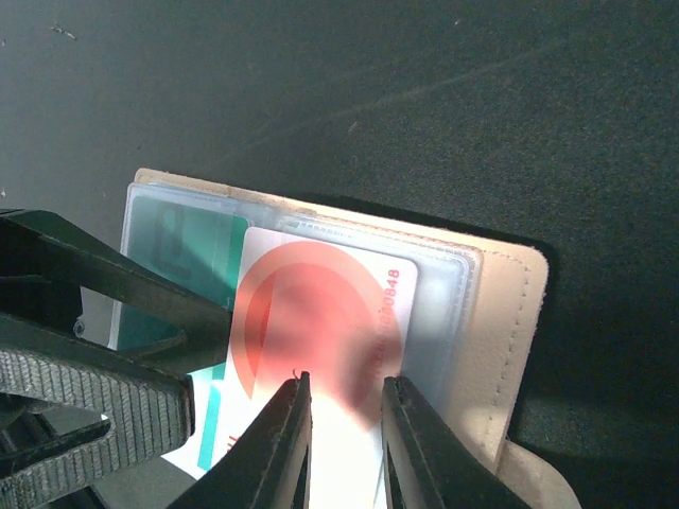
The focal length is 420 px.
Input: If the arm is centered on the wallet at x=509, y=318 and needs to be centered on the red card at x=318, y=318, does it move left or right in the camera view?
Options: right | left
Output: left
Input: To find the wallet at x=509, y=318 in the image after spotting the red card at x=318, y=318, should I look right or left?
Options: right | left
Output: right
